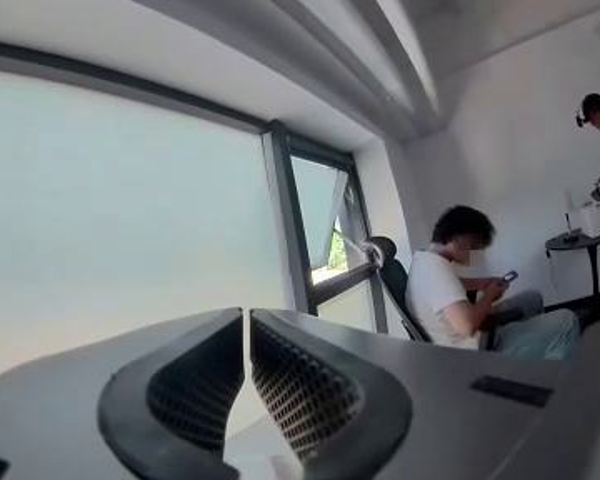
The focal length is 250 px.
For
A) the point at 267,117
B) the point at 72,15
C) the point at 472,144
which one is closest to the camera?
the point at 72,15

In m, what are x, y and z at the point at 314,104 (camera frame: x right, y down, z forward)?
(0.085, -0.623, 1.060)

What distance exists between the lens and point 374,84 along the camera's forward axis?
1.346m

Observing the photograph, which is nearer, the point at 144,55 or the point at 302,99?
the point at 144,55

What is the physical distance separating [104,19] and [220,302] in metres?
0.969

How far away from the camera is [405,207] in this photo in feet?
6.019

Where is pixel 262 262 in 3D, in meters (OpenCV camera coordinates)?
(-0.159, 0.100, 1.086)

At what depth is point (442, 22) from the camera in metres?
2.011

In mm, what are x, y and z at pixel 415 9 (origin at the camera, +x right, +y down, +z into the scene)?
(1384, -2332, 1932)

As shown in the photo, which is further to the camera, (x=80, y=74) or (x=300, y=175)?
(x=300, y=175)

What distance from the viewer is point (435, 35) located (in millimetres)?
2090

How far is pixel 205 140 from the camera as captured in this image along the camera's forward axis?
90.8cm

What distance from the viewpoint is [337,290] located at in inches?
56.50

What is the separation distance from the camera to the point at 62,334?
1.515 ft

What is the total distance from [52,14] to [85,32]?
4.24 inches

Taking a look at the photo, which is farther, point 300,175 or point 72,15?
point 300,175

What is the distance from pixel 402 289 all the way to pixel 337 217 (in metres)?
0.806

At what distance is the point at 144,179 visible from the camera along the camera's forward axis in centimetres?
68.7

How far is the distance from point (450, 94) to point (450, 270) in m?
2.102

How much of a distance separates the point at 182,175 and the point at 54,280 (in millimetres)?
536

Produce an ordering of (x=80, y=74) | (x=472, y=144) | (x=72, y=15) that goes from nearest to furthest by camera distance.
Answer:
(x=72, y=15)
(x=80, y=74)
(x=472, y=144)

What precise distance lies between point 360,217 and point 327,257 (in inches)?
15.27

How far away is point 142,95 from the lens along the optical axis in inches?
25.64
